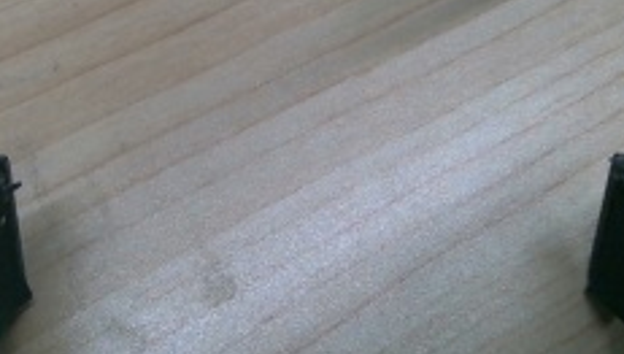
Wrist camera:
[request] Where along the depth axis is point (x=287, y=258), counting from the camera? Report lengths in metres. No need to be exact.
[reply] 0.10 metres
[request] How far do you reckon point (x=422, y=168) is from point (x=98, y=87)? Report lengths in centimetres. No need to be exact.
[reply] 6 centimetres
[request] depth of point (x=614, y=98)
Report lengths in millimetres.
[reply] 120 millimetres
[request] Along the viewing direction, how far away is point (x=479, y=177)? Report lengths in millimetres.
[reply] 110 millimetres
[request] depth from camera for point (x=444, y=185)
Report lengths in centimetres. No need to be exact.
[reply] 11 centimetres
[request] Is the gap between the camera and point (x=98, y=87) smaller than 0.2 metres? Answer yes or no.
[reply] yes
